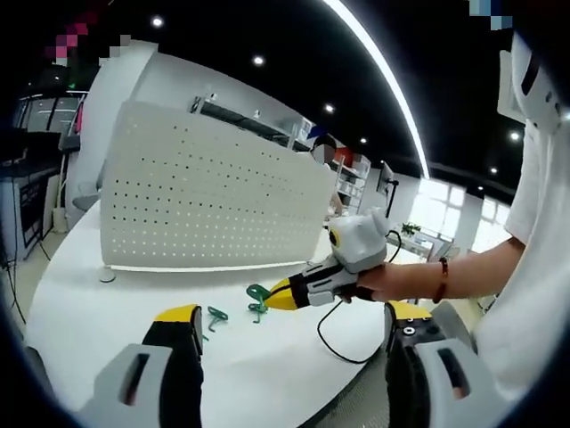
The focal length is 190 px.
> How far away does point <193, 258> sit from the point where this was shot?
approximately 16.7 in
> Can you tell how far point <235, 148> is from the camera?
approximately 16.2 in
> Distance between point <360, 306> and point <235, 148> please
approximately 21.5 in
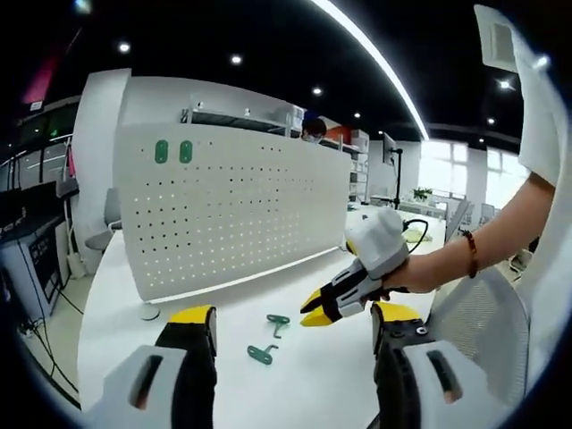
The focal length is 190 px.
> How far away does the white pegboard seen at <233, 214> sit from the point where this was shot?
approximately 16.3 in
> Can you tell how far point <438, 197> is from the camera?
approximately 167.0 in
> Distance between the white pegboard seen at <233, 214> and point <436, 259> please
approximately 15.7 in
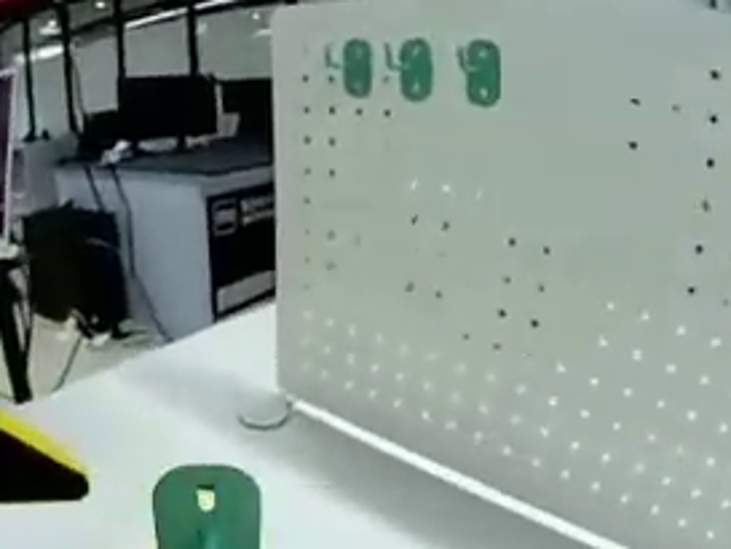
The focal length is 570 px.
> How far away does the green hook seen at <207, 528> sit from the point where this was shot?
approximately 4.6 in
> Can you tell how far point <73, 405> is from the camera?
approximately 20.0 in
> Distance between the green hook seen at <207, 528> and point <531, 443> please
approximately 13.4 in
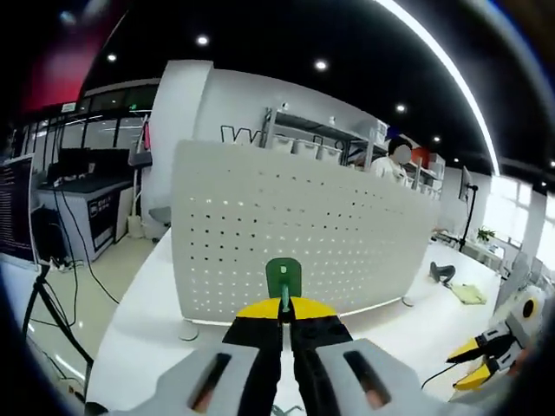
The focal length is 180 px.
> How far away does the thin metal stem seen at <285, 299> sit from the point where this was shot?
approximately 4.2 in
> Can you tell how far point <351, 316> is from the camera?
approximately 17.0 in
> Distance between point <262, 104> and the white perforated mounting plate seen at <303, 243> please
approximately 106.3 in
